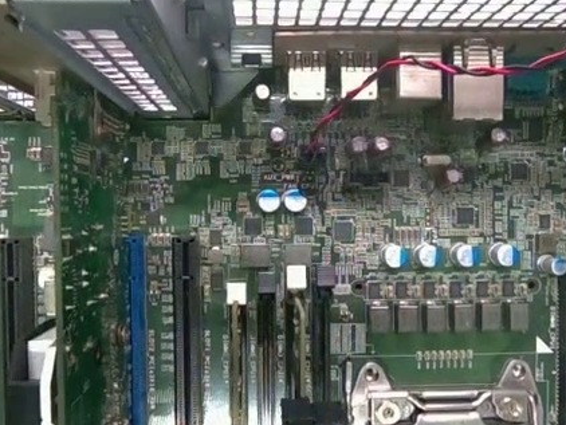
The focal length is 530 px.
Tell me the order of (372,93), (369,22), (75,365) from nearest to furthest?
(75,365) < (369,22) < (372,93)

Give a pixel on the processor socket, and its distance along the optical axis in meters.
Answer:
[447,405], 0.195 meters

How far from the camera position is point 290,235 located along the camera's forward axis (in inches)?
7.75

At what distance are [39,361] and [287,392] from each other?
93 millimetres

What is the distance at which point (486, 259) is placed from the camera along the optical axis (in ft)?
0.657

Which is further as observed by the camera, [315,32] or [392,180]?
[392,180]

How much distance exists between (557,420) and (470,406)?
0.121ft

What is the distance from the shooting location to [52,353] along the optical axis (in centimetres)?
12.9

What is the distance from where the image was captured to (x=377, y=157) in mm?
197

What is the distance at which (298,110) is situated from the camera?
19.5cm

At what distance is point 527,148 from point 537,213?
25 mm

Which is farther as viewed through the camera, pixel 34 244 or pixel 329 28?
pixel 34 244

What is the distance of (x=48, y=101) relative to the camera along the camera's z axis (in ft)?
0.421

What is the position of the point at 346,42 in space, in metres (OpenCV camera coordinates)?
(0.020, -0.054, 0.168)

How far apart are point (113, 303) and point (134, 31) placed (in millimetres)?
90

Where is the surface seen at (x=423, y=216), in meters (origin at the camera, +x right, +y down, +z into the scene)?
(0.052, 0.002, 0.199)

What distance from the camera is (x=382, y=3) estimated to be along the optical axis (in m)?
0.143

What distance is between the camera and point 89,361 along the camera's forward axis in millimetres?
141
